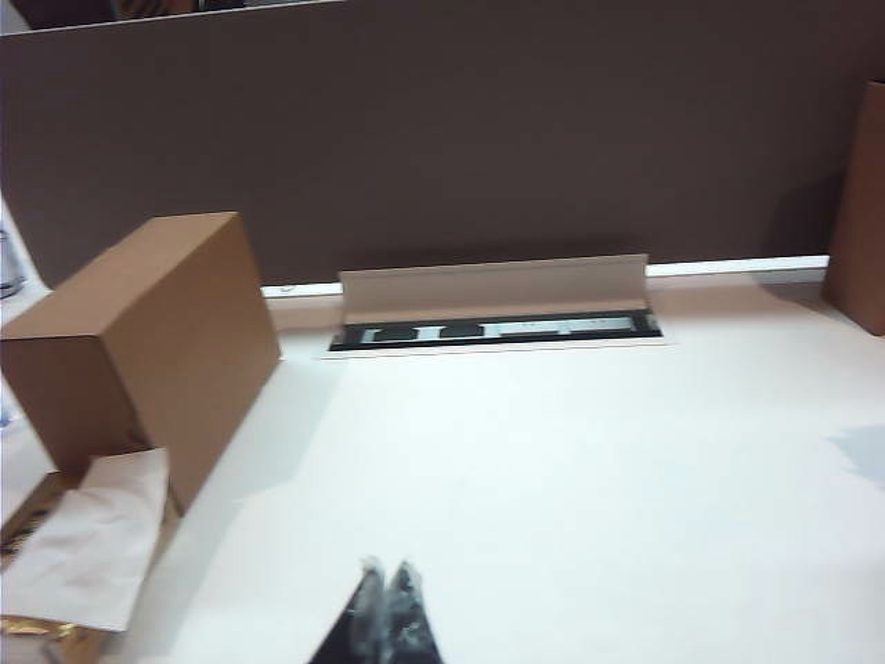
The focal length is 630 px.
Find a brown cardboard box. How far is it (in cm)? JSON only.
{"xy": [152, 352], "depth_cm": 47.6}
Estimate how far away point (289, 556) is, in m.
0.467
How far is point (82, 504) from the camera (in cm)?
44.2
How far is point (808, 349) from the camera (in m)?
0.638
